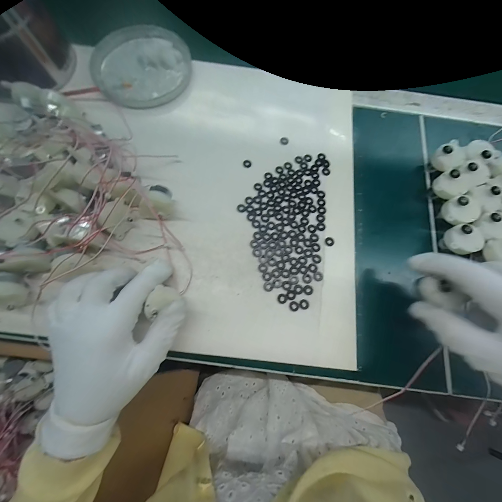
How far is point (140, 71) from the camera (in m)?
0.285
